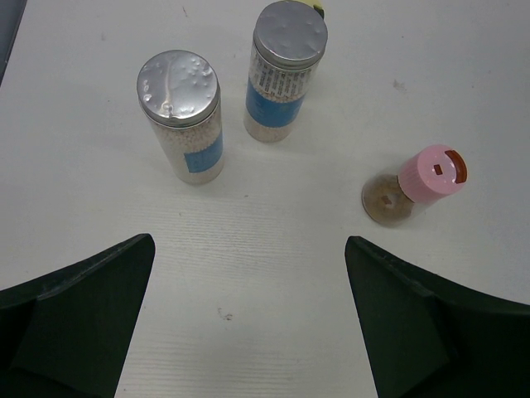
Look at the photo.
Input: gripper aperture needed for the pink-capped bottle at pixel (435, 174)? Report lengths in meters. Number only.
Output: 0.042
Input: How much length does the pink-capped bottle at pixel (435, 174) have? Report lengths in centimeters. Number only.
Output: 11.2
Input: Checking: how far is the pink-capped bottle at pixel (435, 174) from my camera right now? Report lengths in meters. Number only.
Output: 0.275
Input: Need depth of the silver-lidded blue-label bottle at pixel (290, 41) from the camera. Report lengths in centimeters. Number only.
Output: 24.3
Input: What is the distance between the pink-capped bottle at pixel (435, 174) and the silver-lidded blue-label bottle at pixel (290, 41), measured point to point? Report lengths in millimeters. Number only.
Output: 164
